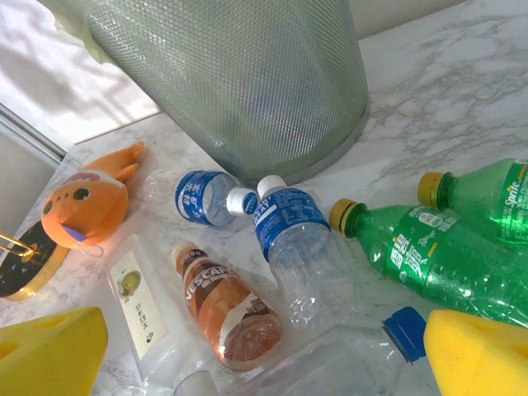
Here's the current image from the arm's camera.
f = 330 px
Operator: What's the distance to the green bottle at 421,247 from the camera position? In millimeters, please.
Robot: The camera is 210mm from the green bottle at 421,247.
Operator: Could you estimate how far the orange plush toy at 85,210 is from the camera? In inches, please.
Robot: Looks like 16.9in.
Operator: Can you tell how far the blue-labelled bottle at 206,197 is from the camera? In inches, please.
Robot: It's roughly 13.7in from the lens.
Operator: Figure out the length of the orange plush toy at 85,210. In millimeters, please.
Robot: About 178mm, I think.
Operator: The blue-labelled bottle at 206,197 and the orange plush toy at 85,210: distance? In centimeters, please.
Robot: Straight line: 19.3cm.
